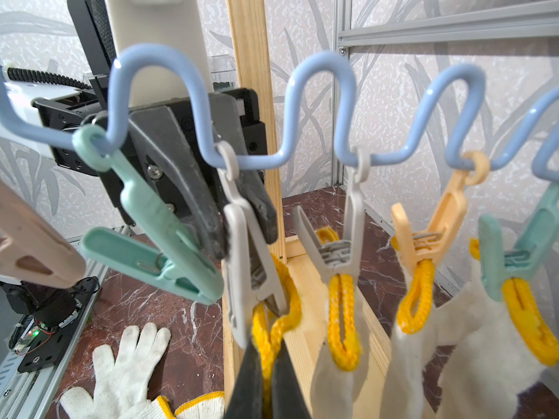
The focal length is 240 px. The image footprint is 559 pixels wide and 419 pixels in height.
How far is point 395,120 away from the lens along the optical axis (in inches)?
21.43

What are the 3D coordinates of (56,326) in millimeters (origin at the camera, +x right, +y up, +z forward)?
(-450, -221, 444)

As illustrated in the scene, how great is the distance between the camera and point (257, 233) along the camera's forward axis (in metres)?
0.088

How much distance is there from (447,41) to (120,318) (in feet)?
2.504

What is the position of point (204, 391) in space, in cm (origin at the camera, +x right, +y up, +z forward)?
(-11.7, -26.3, 35.6)

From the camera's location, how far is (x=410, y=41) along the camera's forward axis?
1.385ft

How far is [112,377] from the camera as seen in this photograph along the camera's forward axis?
0.369 meters

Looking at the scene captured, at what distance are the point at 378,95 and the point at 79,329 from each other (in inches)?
31.86

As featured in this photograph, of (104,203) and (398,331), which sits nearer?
(398,331)

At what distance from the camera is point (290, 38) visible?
2.045ft

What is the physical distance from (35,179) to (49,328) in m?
0.411

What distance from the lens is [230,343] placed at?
1.164 feet

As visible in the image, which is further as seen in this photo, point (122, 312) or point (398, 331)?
point (122, 312)

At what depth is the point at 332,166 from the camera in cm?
82.5

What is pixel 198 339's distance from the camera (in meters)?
0.420

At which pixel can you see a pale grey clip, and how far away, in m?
[238,254], 0.083 m

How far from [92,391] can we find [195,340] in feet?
0.569
